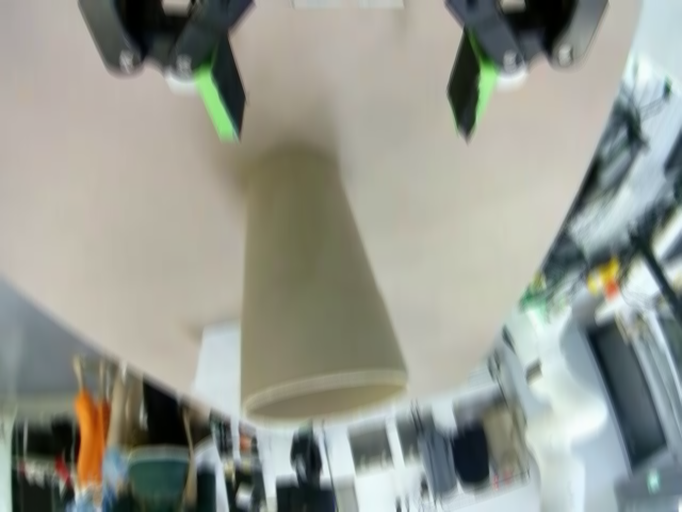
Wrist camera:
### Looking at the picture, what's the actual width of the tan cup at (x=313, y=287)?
Approximately 2.8 inches.

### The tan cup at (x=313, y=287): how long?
I'd say 6.7 inches.

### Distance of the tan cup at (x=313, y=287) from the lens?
It's roughly 7.0 inches from the lens.

